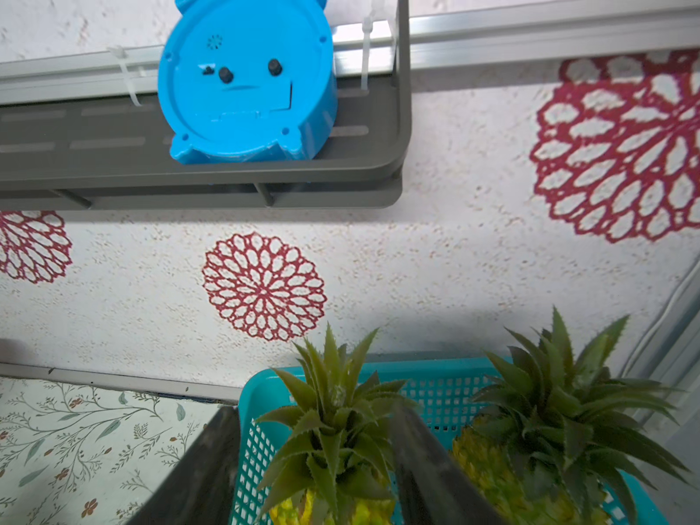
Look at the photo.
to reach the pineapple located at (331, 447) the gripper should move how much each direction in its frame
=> right by 0.8cm / down by 8.5cm / forward by 4.7cm
